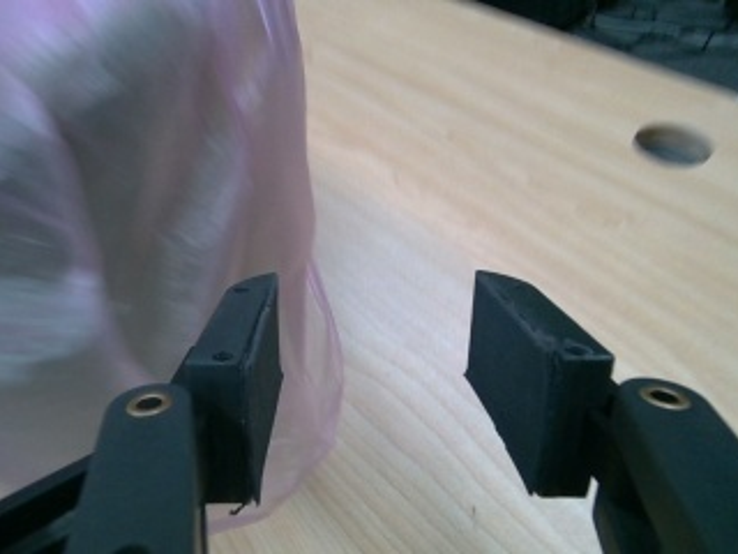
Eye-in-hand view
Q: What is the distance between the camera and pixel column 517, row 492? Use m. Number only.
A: 0.224
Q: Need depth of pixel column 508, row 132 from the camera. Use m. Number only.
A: 0.389
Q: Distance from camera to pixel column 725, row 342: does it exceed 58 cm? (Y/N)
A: N
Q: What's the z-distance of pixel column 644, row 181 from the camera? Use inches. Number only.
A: 13.7
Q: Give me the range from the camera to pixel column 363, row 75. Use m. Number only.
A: 0.451
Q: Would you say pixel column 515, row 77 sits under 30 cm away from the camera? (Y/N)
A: N
